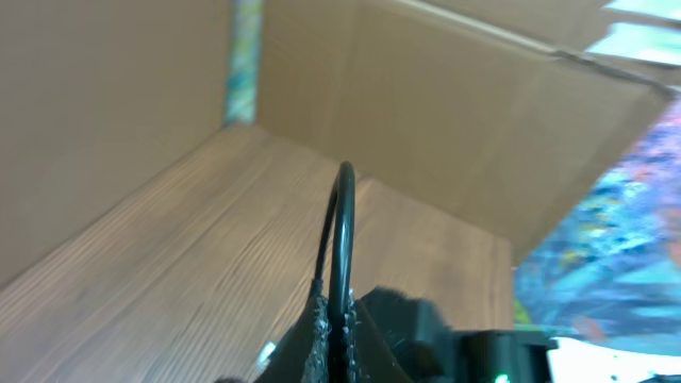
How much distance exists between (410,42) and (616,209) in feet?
1.967

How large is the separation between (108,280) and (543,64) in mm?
858

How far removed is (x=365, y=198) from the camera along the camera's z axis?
86.4 centimetres

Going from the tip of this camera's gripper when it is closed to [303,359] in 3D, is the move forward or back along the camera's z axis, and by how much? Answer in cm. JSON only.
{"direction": "back", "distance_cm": 3.2}

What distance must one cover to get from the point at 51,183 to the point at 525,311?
3.886ft

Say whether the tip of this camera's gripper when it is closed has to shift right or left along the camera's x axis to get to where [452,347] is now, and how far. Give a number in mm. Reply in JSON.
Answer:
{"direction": "right", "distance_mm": 96}

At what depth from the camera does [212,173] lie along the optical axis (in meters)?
0.785

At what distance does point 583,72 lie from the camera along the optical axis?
0.636 metres

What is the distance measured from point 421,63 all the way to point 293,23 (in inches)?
11.79

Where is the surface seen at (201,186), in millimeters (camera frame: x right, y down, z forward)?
(-305, -12, 751)

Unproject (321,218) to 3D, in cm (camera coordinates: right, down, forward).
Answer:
(-4.4, 5.9, 77.4)

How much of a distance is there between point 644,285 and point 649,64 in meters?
0.576

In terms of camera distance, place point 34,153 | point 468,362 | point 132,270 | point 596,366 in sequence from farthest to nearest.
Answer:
point 132,270 > point 34,153 > point 468,362 > point 596,366

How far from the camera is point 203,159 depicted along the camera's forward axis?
0.812 meters

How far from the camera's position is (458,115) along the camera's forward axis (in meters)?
0.760

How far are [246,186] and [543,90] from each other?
651 mm

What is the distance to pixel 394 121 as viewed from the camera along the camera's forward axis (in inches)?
32.17

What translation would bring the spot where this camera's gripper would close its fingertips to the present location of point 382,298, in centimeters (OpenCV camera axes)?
(3.4, 5.3, 18.6)

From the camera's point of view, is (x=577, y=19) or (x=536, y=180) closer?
(x=577, y=19)

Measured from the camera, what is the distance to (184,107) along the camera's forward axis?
2.389 feet

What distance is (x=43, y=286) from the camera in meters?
0.522

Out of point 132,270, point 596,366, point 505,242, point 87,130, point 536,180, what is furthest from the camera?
point 505,242

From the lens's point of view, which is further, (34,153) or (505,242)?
(505,242)

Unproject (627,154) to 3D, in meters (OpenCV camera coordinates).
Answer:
(0.587, -0.077, 0.703)

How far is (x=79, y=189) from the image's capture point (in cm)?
56.6

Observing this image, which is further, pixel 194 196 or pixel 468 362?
pixel 194 196

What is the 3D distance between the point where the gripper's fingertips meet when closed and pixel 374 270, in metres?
0.634
